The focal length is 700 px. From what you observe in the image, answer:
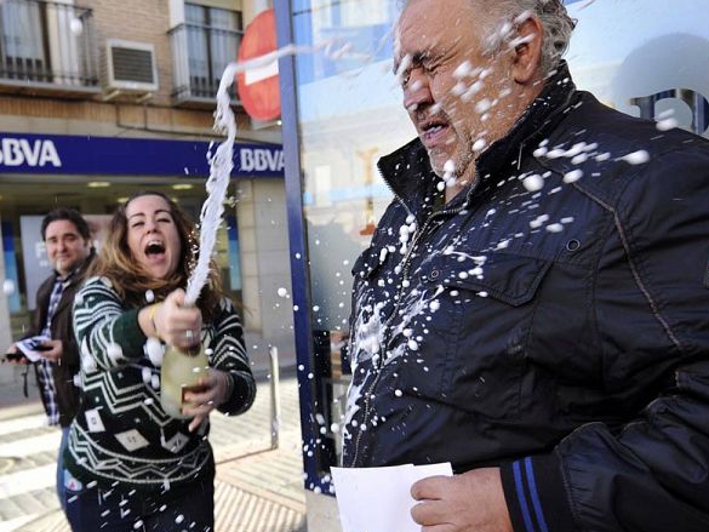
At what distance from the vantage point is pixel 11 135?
1021cm

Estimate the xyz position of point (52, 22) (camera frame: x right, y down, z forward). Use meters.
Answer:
(-4.76, -3.84, 10.88)

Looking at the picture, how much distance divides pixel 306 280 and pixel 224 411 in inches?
34.7

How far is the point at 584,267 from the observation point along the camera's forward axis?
123 cm

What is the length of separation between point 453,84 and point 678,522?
95 centimetres

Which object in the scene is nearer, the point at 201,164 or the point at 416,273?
the point at 416,273

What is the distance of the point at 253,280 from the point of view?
12943mm

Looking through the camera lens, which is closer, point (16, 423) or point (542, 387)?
point (542, 387)

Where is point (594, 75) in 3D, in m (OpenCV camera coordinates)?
(0.74, -0.59, 2.20)

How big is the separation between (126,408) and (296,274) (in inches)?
44.6

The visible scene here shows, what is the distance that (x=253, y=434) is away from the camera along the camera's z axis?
723 cm

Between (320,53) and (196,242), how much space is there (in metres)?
1.05

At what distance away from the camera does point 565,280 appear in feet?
4.08

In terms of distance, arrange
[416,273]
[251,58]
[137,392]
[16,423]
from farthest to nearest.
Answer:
[16,423] → [251,58] → [137,392] → [416,273]

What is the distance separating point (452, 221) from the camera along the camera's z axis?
1525 millimetres

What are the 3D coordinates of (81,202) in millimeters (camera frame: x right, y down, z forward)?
(-4752, -1097, 12028)

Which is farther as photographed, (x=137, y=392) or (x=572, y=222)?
(x=137, y=392)

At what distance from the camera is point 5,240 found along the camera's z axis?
35.8ft

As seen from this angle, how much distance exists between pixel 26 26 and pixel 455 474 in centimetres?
1159

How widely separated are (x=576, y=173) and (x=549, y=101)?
21 centimetres

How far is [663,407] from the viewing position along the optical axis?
1.17 m

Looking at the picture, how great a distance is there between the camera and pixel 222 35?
1279cm

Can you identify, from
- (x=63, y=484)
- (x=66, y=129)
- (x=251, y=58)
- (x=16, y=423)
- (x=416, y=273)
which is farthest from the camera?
(x=66, y=129)
